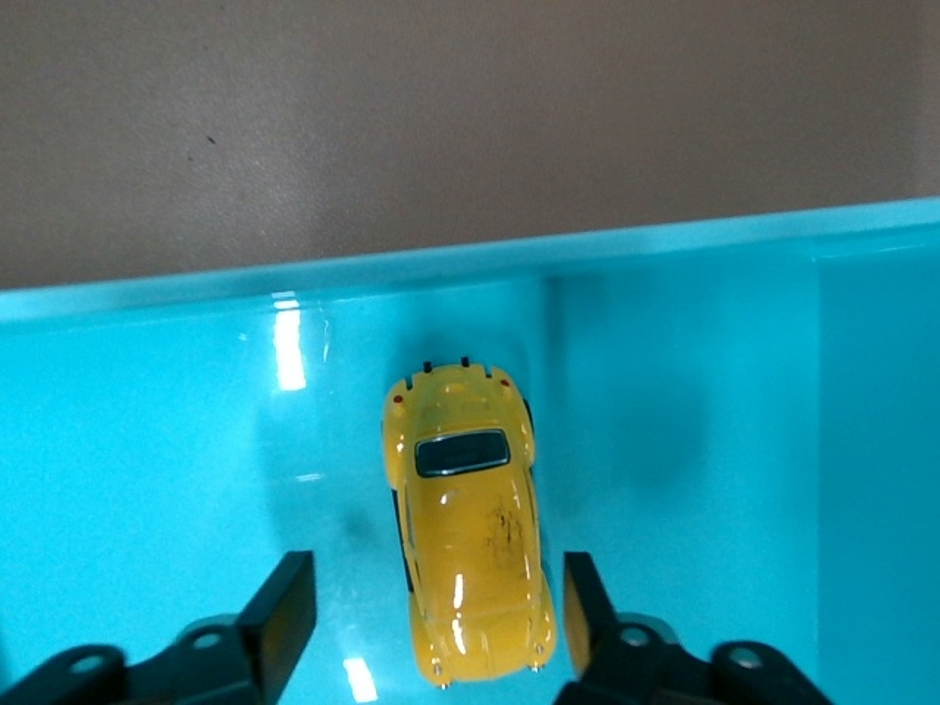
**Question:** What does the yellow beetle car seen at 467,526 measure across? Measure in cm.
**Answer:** 3.6 centimetres

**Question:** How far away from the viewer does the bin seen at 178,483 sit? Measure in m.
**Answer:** 0.177 metres

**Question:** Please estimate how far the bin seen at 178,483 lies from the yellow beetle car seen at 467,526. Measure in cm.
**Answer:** 9.7 centimetres

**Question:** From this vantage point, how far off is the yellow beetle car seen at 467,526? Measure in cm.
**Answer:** 14.4 centimetres

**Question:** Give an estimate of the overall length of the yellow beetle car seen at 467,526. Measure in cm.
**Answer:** 8.4 centimetres

